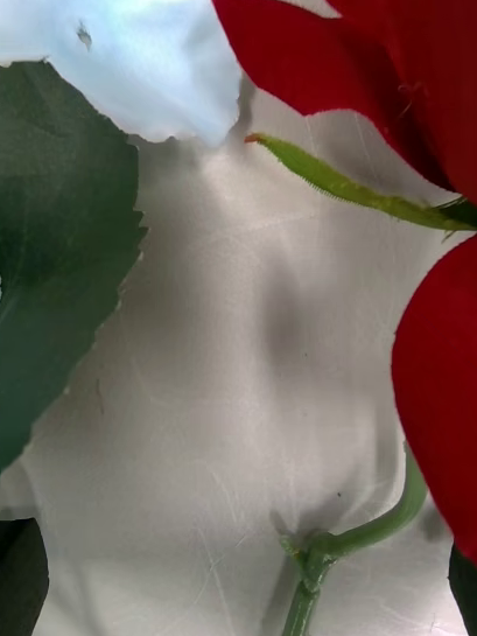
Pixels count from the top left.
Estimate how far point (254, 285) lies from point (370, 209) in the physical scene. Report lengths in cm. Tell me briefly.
2.4 cm or so.
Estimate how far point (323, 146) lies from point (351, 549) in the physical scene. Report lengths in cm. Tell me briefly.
8.4 cm or so.
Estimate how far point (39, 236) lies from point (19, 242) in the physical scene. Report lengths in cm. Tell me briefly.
0.4 cm or so.
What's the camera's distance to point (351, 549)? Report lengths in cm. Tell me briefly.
Approximately 10.1 cm.
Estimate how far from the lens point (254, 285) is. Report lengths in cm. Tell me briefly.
8.2 cm from the camera.
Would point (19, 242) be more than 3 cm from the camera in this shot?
yes
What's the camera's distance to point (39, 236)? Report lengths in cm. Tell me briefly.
That's 8.0 cm.
